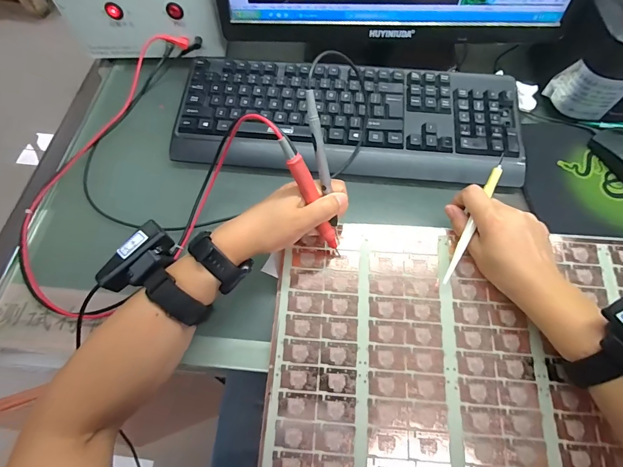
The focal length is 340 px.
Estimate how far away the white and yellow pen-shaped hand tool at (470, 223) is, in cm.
35.5
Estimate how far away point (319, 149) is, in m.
0.319
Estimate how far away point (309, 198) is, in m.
0.324
